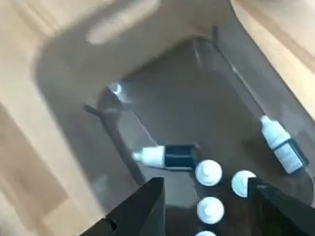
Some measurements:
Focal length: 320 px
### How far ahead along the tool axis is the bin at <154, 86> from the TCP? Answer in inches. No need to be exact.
approx. 7 inches

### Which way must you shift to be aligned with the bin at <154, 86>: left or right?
left

